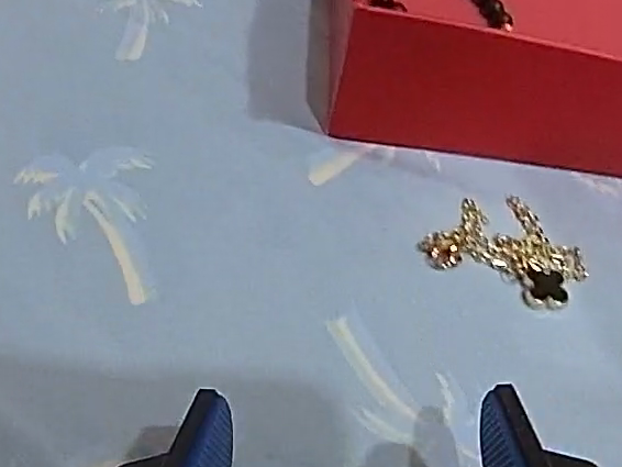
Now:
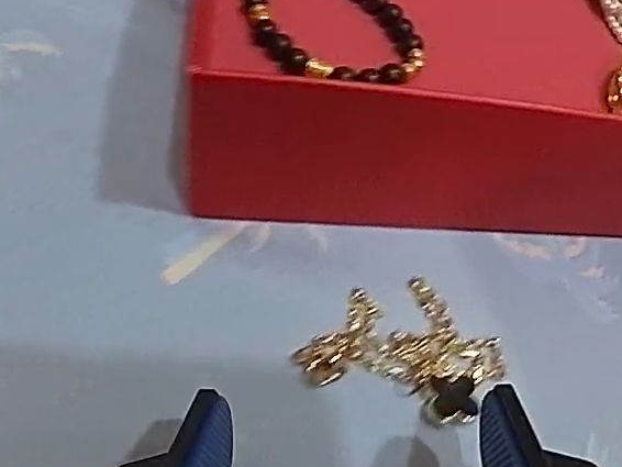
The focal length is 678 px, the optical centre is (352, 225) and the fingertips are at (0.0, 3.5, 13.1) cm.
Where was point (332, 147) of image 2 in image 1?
[447, 88]
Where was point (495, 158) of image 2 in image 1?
[580, 102]
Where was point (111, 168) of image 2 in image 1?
[257, 95]
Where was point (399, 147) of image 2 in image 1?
[507, 86]
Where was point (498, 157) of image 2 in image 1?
[583, 101]
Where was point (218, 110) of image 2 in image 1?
[359, 46]
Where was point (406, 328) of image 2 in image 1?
[507, 233]
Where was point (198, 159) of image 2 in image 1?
[336, 89]
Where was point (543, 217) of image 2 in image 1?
[613, 162]
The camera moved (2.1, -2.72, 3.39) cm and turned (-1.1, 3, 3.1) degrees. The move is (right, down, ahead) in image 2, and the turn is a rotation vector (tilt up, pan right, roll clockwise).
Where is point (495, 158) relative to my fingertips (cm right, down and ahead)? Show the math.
In image 1: (580, 102)
Lens distortion: too large to triangulate
Estimated depth ≈ 15.5 cm
Right of the camera = (x − centre x) × depth ÷ focal length = (495 − 352) × 15.5 ÷ 678 = 3.3 cm
Down from the camera = (y − centre y) × depth ÷ focal length = (158 − 225) × 15.5 ÷ 678 = -1.5 cm
From the fingertips = (right, down, depth) − fingertips = (3.3, -1.5, 15.5) − (0.0, 3.5, 13.1) = (3.3, -5.0, 2.4) cm
Between the fingers? no
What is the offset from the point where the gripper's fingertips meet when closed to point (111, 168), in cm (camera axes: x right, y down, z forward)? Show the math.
In image 1: (257, 95)
Lens distortion: too large to triangulate
Estimated depth ≈ 16.9 cm
Right of the camera ≈ -6.3 cm
Down from the camera ≈ -1.5 cm
From the fingertips = (right, down, depth) − fingertips = (-6.3, -1.5, 16.9) − (0.0, 3.5, 13.1) = (-6.3, -5.0, 3.8) cm
Between the fingers? no
